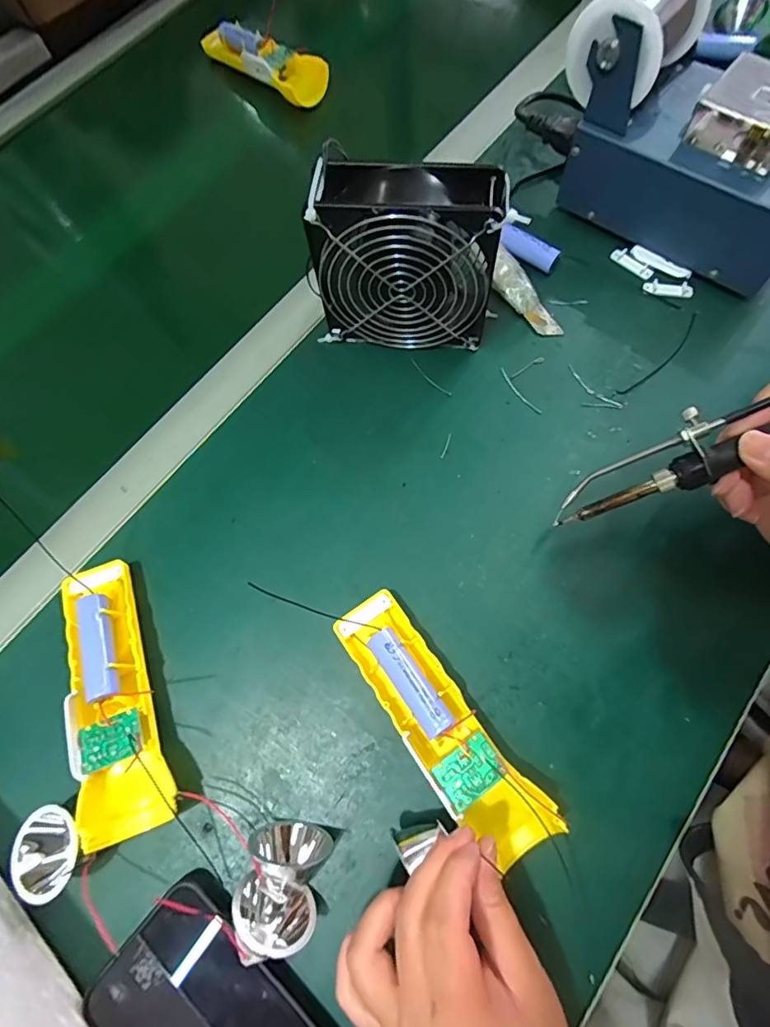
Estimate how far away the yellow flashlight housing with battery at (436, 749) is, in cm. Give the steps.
Edge pixels: (348, 611), (533, 848)
Actual span ≈ 17.7 cm
Span in the image = √((533 − 348)² + (848 − 611)²) = 301 px
Focal length ≈ 490 px
Depth = focal length × actual span / span in the image = 490 × 17.7 / 301 = 28.8 cm
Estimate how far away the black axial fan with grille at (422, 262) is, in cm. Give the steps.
Edge pixels: (303, 218), (515, 218)
Actual span ≈ 15.1 cm
Span in the image = 515 − 303 = 212 px
Depth = focal length × actual span / span in the image = 490 × 15.1 / 212 = 34.9 cm
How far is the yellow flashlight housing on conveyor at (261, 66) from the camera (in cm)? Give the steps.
Edge pixels: (208, 32), (324, 97)
Actual span ≈ 13.9 cm
Span in the image = √((324 − 208)² + (97 − 32)²) = 133 px
Depth = focal length × actual span / span in the image = 490 × 13.9 / 133 = 51.2 cm
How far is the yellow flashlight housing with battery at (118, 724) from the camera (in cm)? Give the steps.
Edge pixels: (79, 572), (133, 838)
Actual span ≈ 16.9 cm
Span in the image = √((133 − 79)² + (838 − 572)²) = 271 px
Depth = focal length × actual span / span in the image = 490 × 16.9 / 271 = 30.6 cm
